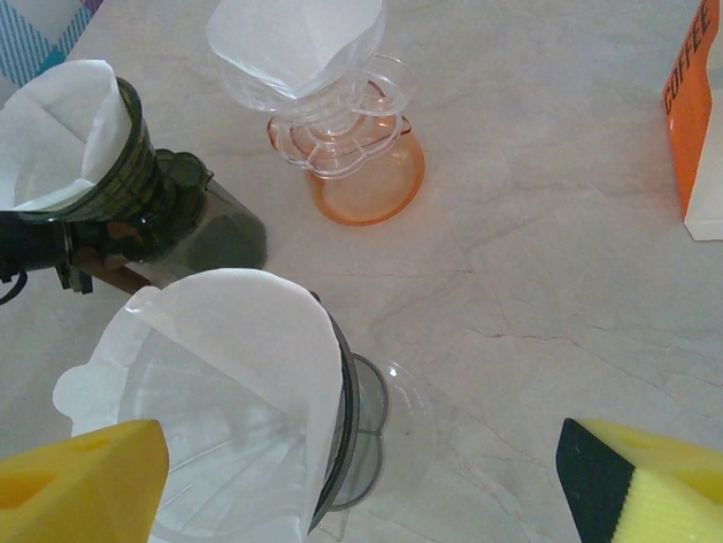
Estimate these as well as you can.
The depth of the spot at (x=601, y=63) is 39 cm.
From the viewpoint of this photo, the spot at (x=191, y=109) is 51 cm away.
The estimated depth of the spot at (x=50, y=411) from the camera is 41 cm.
